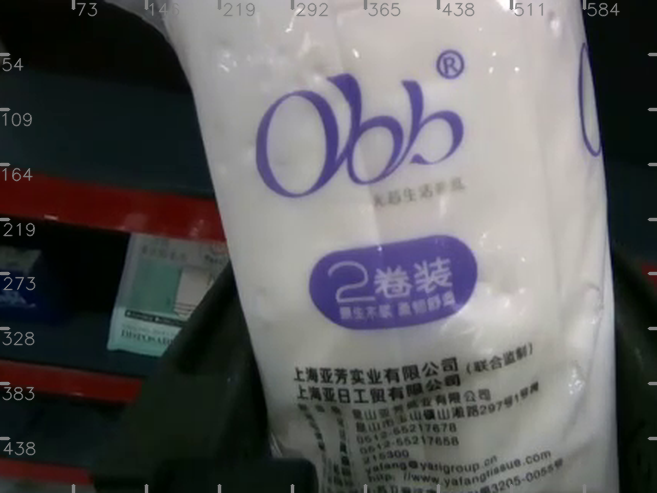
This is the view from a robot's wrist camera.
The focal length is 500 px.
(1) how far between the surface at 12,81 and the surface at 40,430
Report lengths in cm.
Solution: 83.6 cm
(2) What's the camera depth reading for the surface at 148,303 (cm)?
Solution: 78.3 cm
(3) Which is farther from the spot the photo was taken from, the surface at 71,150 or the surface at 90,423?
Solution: the surface at 90,423
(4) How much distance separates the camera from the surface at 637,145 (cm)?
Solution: 49.6 cm
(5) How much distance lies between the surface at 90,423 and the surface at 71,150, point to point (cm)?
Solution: 82.4 cm
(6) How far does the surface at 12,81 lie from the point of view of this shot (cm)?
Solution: 53.2 cm
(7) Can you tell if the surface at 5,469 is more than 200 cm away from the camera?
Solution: no
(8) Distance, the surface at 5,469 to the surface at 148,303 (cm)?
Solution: 62.4 cm
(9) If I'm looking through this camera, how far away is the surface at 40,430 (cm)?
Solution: 110.0 cm
